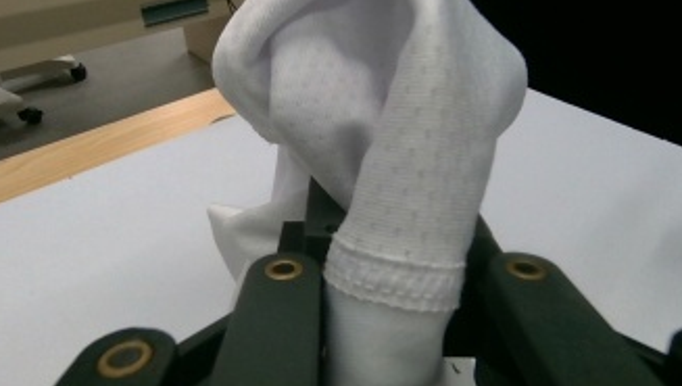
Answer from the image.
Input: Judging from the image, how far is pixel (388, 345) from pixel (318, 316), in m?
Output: 0.014 metres.
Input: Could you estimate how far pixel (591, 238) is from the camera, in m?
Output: 0.297 metres.
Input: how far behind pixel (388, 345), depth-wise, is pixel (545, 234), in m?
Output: 0.228 metres.
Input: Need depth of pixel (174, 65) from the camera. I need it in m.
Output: 1.941 metres.
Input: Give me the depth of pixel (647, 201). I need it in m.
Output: 0.326 metres.
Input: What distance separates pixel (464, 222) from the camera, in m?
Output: 0.073 metres.
